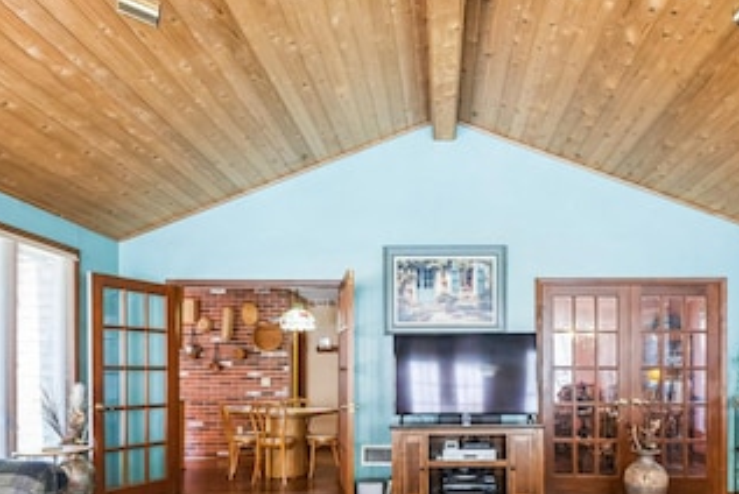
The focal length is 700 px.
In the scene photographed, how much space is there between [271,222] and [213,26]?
2.86 meters

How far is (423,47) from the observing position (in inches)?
183

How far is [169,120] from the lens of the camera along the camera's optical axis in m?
4.51

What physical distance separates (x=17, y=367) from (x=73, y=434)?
1.98 feet

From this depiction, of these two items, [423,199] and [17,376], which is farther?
[423,199]

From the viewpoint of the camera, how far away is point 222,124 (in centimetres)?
483

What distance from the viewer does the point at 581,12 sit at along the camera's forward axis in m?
3.59

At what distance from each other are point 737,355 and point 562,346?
1.48 metres

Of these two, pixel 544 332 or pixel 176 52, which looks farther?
pixel 544 332

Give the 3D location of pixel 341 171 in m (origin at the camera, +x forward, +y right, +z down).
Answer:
(6.28, -0.22, -0.67)

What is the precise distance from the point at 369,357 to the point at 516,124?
7.68ft

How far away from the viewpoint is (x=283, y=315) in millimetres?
8833

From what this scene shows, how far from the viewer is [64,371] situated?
559 cm

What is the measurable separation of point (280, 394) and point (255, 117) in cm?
474

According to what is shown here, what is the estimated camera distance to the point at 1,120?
3.94 metres

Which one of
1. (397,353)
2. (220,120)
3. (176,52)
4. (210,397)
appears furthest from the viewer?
(210,397)

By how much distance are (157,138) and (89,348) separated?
6.34ft

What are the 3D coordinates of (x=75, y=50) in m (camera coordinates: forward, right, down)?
(3.47, -1.36, -0.92)

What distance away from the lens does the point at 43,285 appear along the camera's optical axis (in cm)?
549

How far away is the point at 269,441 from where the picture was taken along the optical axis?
729 cm

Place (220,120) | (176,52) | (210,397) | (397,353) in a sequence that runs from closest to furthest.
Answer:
(176,52)
(220,120)
(397,353)
(210,397)

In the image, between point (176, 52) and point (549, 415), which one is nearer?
point (176, 52)

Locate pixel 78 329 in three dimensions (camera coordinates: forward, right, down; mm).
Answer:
(5750, -2257, 653)
